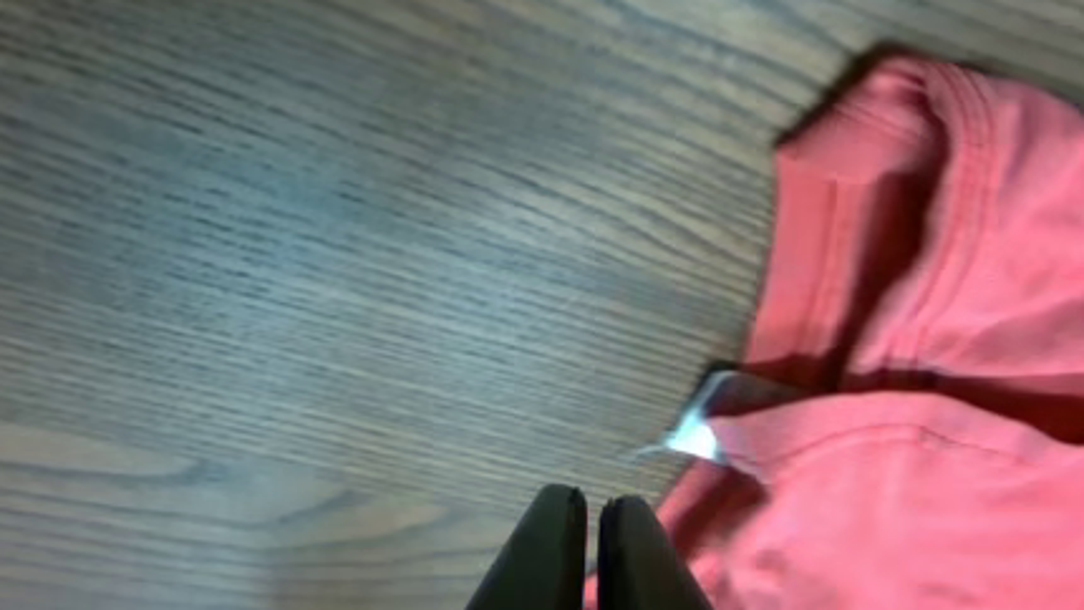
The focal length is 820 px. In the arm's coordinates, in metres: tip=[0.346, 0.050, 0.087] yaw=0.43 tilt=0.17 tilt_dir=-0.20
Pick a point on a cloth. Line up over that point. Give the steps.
Cloth: pixel (1067, 497)
Where the gripper would land: (534, 159)
Offset right in the picture: about 0.170 m
Offset up in the picture: about -0.132 m
Picture right, in the arm's axes = (cos(yaw), sin(yaw)) = (cos(0.43), sin(0.43)) = (0.909, 0.417)
Picture up, in the arm's axes = (-sin(yaw), cos(yaw)) = (-0.417, 0.909)
Move = offset right * picture right + offset up * picture up = 0.170 * (0.909, 0.417) + (-0.132) * (-0.417, 0.909) = (0.210, -0.049) m
Target = tip + move = (0.346, 0.050) + (0.210, -0.049) = (0.556, 0.001) m
Length of the move = sqrt(0.210^2 + (-0.049)^2) = 0.216 m
Lined up to begin with (within 0.02 m)? 0.216 >= 0.02, so no
